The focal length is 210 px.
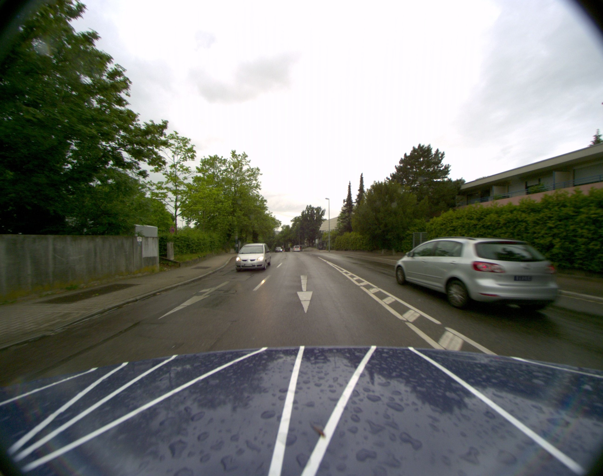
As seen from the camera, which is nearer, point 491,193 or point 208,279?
point 208,279

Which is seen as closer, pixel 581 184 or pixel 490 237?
pixel 490 237

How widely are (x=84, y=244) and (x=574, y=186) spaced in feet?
97.3

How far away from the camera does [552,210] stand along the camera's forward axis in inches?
328

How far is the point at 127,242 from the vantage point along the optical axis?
29.5ft

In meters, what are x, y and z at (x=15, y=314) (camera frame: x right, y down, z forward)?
(-6.77, 1.76, 5.00)

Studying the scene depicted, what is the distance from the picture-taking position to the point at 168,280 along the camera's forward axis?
30.6 feet

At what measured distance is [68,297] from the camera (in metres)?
6.52

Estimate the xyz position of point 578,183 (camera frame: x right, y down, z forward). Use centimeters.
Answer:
(1923, -397, 1478)

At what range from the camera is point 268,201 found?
3662 centimetres

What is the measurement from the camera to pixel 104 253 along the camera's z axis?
7.97m

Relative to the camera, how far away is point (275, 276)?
32.8ft

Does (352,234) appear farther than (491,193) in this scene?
Yes

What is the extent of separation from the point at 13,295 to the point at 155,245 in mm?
5278

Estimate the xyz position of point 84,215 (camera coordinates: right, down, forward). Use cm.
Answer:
(-1277, -146, 1239)

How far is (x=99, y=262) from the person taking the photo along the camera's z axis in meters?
7.74

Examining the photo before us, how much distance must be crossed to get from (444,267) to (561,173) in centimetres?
2058

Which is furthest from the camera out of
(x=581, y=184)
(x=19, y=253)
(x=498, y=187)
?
(x=498, y=187)

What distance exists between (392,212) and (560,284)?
16.6 m

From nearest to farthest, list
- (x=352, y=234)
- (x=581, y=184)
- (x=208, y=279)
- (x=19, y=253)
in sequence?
(x=19, y=253), (x=208, y=279), (x=581, y=184), (x=352, y=234)

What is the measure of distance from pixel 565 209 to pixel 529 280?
8.27 meters

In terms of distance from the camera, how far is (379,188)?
20.7 m

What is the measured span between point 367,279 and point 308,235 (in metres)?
62.0
